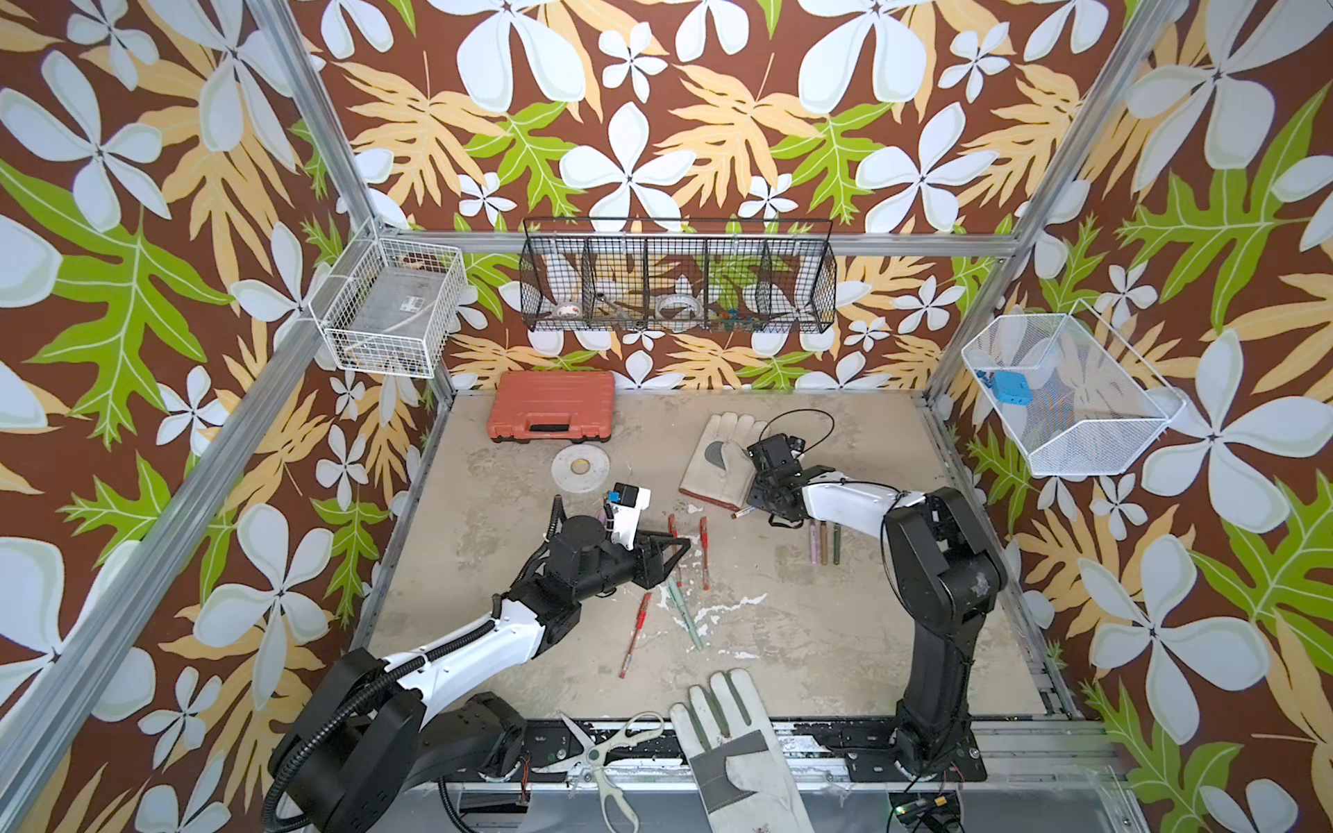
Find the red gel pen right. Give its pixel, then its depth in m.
(704, 538), 0.978 m
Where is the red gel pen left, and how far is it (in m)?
(648, 599), 0.907 m
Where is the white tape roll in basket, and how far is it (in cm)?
(678, 309), 110.0 cm
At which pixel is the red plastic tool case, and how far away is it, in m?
(525, 406), 1.129 m
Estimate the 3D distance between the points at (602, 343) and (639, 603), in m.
0.578
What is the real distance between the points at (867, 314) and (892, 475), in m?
0.349
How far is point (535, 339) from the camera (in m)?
1.148
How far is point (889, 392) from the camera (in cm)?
127.3
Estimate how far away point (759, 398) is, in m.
1.224
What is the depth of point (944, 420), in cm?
123.8
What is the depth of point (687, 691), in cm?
80.7
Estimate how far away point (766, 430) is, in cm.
80.9
